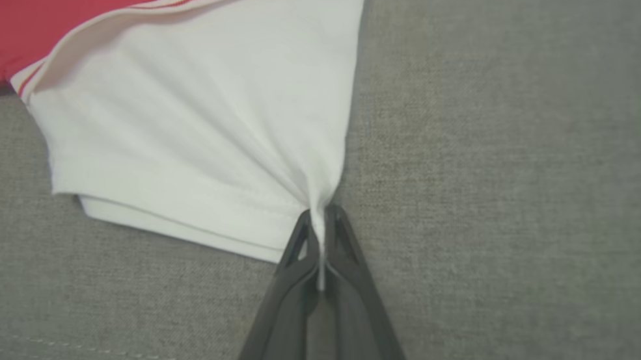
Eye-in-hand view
* **the surface at [585, 185] camera depth (cm):** 8
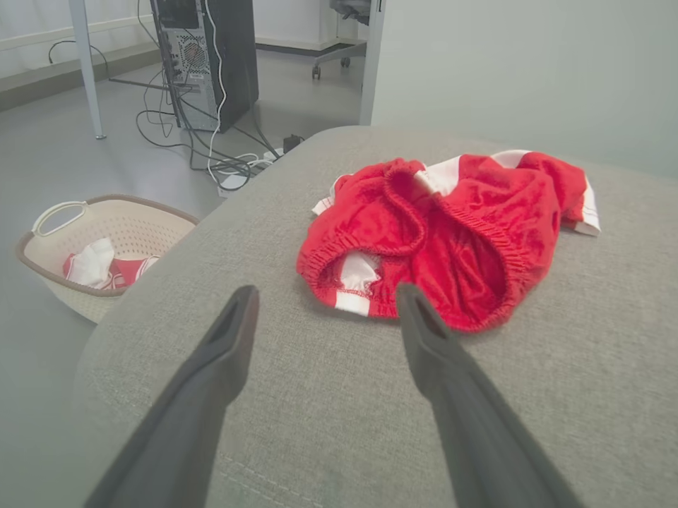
* **the surface at [384, 471] camera depth (cm):** 17
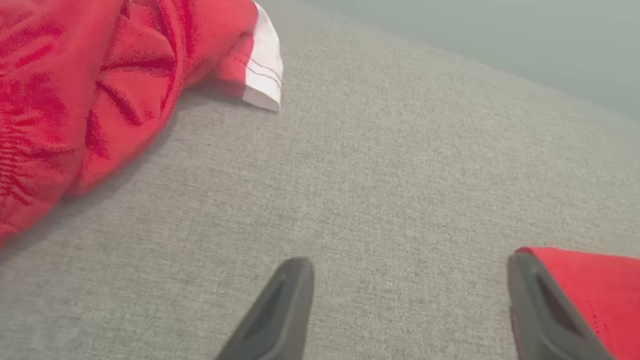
* **the surface at [586, 294] camera depth (cm):** 21
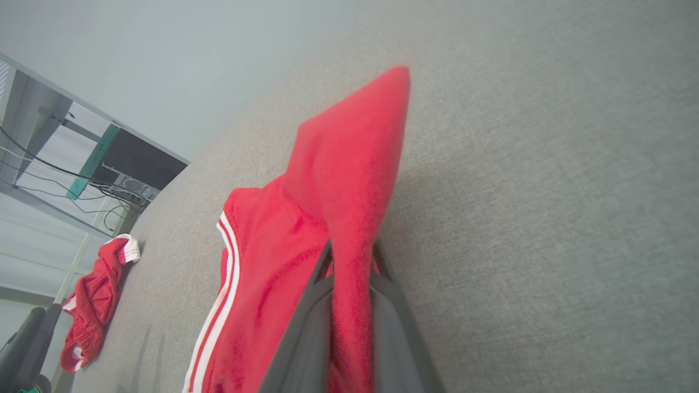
* **the surface at [112, 245] camera depth (cm):** 43
